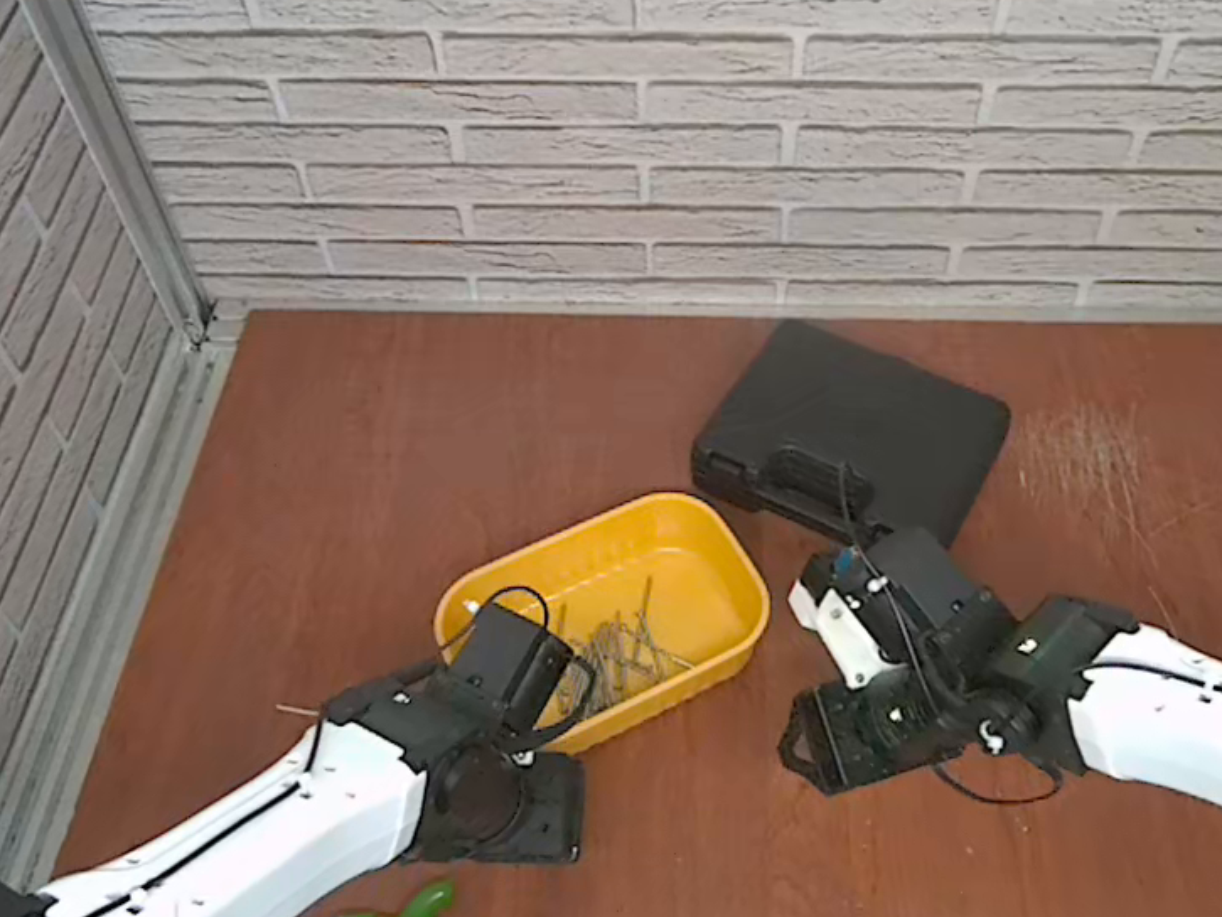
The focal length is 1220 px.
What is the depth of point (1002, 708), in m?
0.61
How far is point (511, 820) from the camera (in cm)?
75.0
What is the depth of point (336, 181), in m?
1.15
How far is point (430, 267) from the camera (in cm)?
123.0
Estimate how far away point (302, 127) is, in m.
1.10
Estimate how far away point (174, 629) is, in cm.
100.8
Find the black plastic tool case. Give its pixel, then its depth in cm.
(838, 434), 107.6 cm
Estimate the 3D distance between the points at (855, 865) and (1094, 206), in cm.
66.3
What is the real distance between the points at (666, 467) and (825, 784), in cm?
41.4
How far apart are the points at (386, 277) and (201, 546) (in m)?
0.33
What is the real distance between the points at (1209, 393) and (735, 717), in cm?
58.5
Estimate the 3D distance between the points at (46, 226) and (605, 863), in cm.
68.8
